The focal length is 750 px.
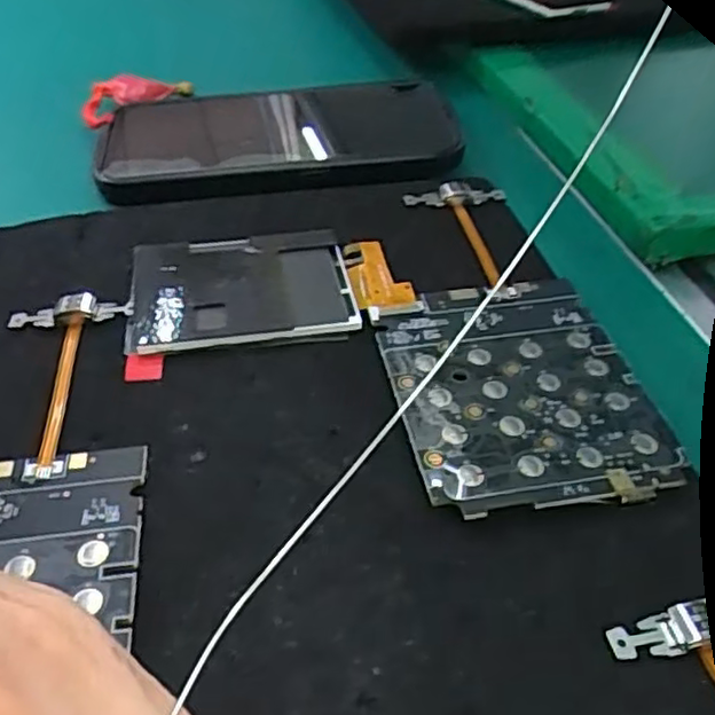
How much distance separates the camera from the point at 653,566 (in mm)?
157

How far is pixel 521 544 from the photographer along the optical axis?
16.0 cm

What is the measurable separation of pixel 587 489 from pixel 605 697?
0.044 meters

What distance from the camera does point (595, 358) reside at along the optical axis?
19.8cm

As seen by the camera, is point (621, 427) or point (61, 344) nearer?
point (621, 427)

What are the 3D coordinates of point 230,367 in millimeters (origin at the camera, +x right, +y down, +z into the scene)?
(-34, 3, 203)

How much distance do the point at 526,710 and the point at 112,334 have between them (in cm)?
14.0

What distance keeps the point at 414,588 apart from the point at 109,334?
0.360ft

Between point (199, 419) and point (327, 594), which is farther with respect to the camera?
point (199, 419)

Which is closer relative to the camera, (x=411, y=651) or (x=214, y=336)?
(x=411, y=651)

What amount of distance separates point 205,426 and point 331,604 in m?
0.056

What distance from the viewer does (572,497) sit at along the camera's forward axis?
0.546 feet

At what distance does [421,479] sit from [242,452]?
44 millimetres

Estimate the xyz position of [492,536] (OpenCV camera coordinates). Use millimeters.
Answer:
(29, 38, 161)

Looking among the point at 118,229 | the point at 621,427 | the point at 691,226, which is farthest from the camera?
the point at 691,226

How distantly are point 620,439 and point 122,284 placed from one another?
0.142 metres

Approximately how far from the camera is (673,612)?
0.148m

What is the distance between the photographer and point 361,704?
138 millimetres

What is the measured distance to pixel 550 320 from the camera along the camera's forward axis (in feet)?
0.694

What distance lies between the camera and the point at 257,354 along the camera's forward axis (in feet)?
0.673

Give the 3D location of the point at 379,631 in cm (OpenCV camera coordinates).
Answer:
(0.4, 5.4, 14.8)

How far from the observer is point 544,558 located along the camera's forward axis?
15.8cm

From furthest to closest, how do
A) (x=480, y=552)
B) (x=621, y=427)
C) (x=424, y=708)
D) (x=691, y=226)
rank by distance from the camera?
(x=691, y=226)
(x=621, y=427)
(x=480, y=552)
(x=424, y=708)
